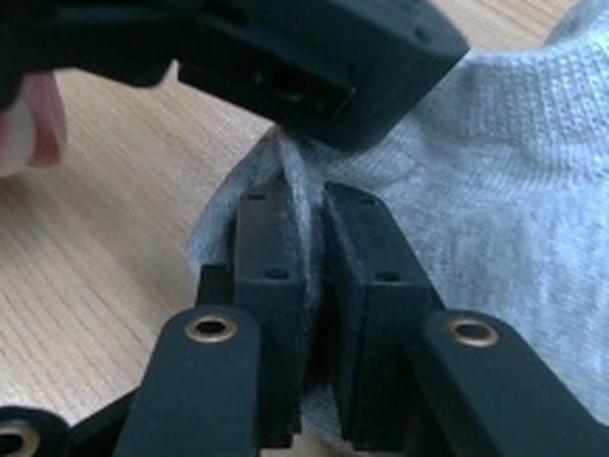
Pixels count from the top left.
> Estimate, in the real 3D scene, the distance from the grey sock at (x=562, y=159) to the surface at (x=367, y=224). Round it. Answer in a sentence.
Measured in 3D, the distance from the grey sock at (x=562, y=159) to the surface at (x=367, y=224) is 1 in.
> How far does the grey sock at (x=562, y=159) lie from the point of view of this shot? Round it. Answer in a sentence.
The grey sock at (x=562, y=159) sits 3 in from the camera.
> I wonder if the surface at (x=195, y=12) is further away from the camera than the surface at (x=190, y=215). Write 1 for yes and 0 for no.
0
> checking depth order, the surface at (x=441, y=385) or the surface at (x=472, y=119) nearer the camera? Answer in a sentence.
Of the surface at (x=441, y=385) and the surface at (x=472, y=119), the one in front from the camera's view is the surface at (x=441, y=385).
> Estimate the camera's range to the surface at (x=551, y=438). Round it. Answer in a sentence.
Along the camera's viewing axis, the surface at (x=551, y=438) is 2 in out.
> Distance from the surface at (x=190, y=215) to the surface at (x=356, y=128)? Round it. Answer in a sentence.
The distance of the surface at (x=356, y=128) from the surface at (x=190, y=215) is about 2 in.
> At what distance from the camera does the surface at (x=367, y=224) appear? Round it. Answer in a sentence.
In this image, the depth of the surface at (x=367, y=224) is roughly 3 in.
> What distance separates the surface at (x=356, y=128) from the camera? Round it. Answer in a sentence.
The distance from the camera to the surface at (x=356, y=128) is 4 in.
